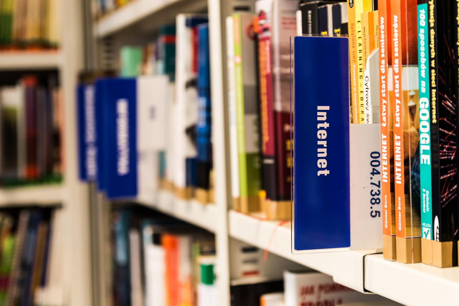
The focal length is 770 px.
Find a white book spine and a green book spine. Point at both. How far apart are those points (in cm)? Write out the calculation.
White book spine: at (232, 107), depth ≈ 93.9 cm
Green book spine: at (425, 121), depth ≈ 67.9 cm
Difference in the image plane ≈ 17.3 cm
Depth difference = 93.9 - 67.9 = 26.0 cm
Distance = √(difference in the image plane² + depth difference²) = √(17.3² + 26.0²) = 31.2 cm
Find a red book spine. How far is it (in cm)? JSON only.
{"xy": [267, 110], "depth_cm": 88.1}
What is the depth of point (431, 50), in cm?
67.2
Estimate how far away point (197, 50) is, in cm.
107.5
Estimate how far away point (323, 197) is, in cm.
68.9
